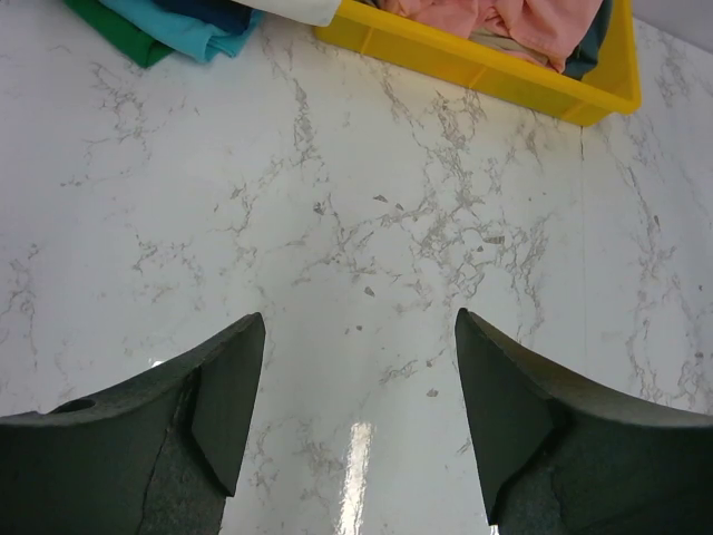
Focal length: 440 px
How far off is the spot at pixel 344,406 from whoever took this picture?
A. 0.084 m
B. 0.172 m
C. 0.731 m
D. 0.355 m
D

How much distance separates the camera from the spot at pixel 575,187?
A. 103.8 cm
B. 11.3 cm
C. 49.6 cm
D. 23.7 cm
C

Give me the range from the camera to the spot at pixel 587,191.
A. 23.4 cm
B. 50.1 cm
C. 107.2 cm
B

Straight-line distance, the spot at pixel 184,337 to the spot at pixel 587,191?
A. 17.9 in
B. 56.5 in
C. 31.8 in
A

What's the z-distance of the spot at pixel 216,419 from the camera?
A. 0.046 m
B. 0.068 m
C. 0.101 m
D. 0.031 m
C

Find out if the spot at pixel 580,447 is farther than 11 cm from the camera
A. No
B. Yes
A

